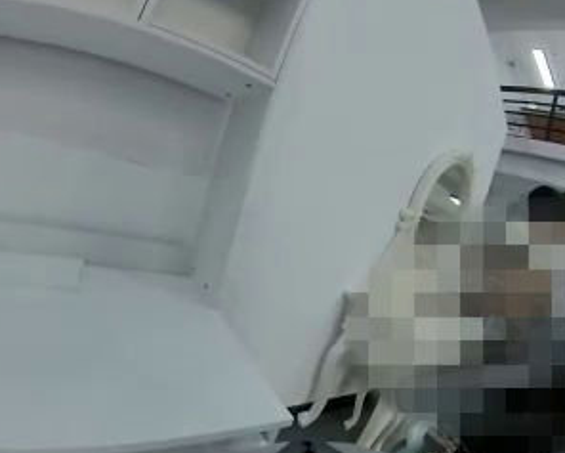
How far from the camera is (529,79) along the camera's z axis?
10.916 feet

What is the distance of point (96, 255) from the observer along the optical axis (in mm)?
696

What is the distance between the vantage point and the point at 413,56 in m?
1.116

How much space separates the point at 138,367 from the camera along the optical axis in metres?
0.363

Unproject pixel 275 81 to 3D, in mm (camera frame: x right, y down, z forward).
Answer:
(-16, -308, 610)

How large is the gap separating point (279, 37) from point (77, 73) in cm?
47.1

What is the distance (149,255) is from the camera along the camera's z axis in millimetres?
771

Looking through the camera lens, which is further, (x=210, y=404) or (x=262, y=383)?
(x=262, y=383)

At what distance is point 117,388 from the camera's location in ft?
1.005

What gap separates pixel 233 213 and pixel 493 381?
1.931 feet

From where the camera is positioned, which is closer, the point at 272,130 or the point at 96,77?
the point at 96,77

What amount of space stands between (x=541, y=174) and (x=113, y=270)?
4281 mm

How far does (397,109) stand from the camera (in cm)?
114.2

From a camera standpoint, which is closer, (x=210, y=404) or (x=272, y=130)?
(x=210, y=404)

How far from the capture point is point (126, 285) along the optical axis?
0.628 metres

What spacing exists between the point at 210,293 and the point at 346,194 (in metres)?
0.662

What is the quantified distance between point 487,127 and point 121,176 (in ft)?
6.241

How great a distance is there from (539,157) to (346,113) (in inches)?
139.68

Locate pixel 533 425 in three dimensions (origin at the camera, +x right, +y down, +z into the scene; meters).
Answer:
(0.152, 0.110, 0.109)

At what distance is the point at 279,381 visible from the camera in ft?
3.813

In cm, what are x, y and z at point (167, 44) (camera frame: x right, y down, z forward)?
(-21.6, -35.0, 51.6)

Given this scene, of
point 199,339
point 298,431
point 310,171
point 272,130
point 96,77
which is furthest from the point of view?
point 298,431

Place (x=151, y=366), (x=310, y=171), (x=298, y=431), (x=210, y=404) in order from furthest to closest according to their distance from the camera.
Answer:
(x=298, y=431) > (x=310, y=171) > (x=151, y=366) > (x=210, y=404)
